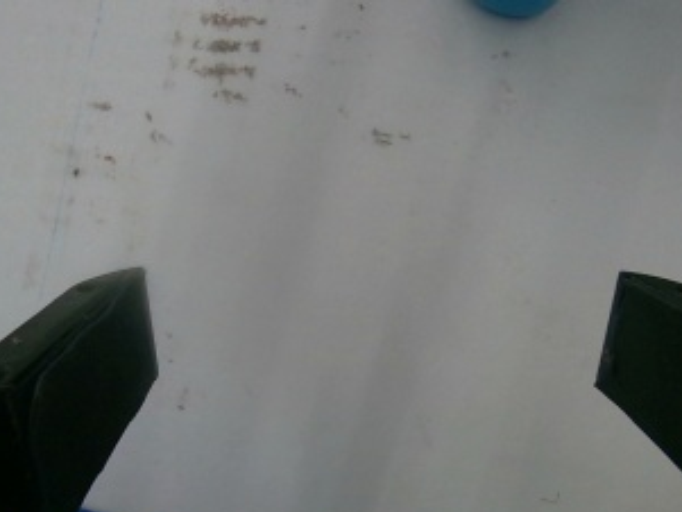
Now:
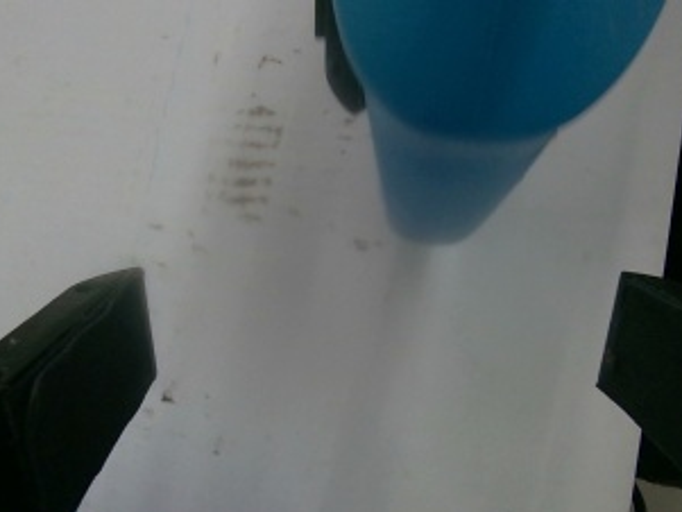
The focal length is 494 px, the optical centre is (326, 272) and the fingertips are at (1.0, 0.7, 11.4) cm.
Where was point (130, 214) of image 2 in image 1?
[66, 86]
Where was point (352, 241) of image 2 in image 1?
[370, 131]
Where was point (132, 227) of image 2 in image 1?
[69, 105]
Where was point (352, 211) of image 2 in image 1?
[371, 91]
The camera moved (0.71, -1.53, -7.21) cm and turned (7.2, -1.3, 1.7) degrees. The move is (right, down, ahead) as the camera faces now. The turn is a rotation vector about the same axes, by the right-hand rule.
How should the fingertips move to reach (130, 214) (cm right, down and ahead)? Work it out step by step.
Same point in image 1: (66, 86)
Lens distortion: small
With the camera's turn undone = (66, 86) rotated by (-7.2, 1.3, -1.7) degrees = (85, 163)
Disparity in y = 163 - 214 = -51 px
Pixels from centre = 163 - 272 = -109 px
Depth = (focal length · move down - pixels from centre · move ahead) / disparity = (494 · (-1.53) - (-109) · (-7.21)) / (-51) = (-755.82 - 785.89) / (-51) = -1541.71 / (-51) = 30.2 cm
Right of the camera = (x - centre x) · depth / focal length = (130 - 326) · 30.2 / 494 = -12.0 cm
Down from the camera = (y - centre y) · depth / focal length = (214 - 272) · 30.2 / 494 = -3.5 cm
Offset = (right, down, depth) - fingertips = (-12.0, -3.5, 30.2) - (1.0, 0.7, 11.4) = (-13.0, -4.2, 18.8) cm
Is that point where the fingertips would close? no
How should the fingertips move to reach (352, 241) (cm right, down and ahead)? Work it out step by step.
Same point in image 1: (370, 131)
Lens distortion: small
With the camera's turn undone = (370, 131) rotated by (-7.2, 1.3, -1.7) degrees = (377, 195)
Disparity in y = 195 - 241 = -46 px
Pixels from centre = 195 - 272 = -77 px
Depth = (focal length · move down - pixels from centre · move ahead) / disparity = (494 · (-1.53) - (-77) · (-7.21)) / (-46) = (-755.82 - 555.17) / (-46) = -1310.99 / (-46) = 28.5 cm
Right of the camera = (x - centre x) · depth / focal length = (352 - 326) · 28.5 / 494 = 1.5 cm
Down from the camera = (y - centre y) · depth / focal length = (241 - 272) · 28.5 / 494 = -1.8 cm
Offset = (right, down, depth) - fingertips = (1.5, -1.8, 28.5) - (1.0, 0.7, 11.4) = (0.5, -2.5, 17.1) cm
Is that point where the fingertips would close? no
